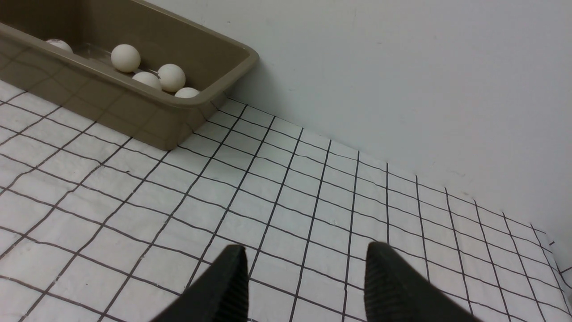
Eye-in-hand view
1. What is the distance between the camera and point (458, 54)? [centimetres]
53.8 cm
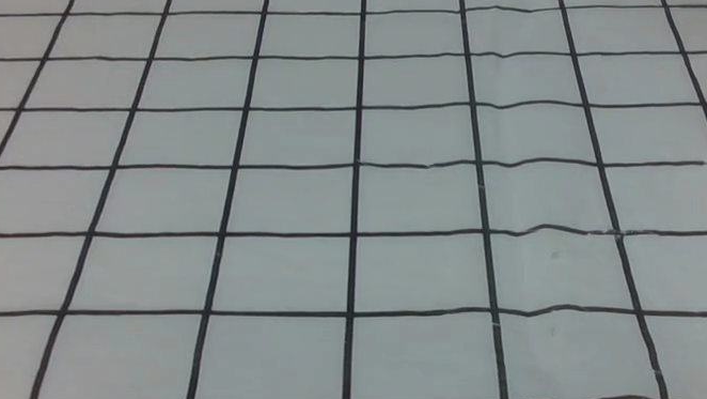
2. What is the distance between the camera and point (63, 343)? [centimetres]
31.2 cm
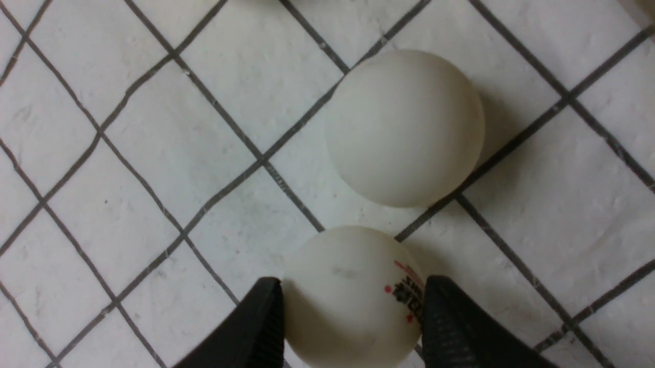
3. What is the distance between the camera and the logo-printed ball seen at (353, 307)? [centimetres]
10.8 cm
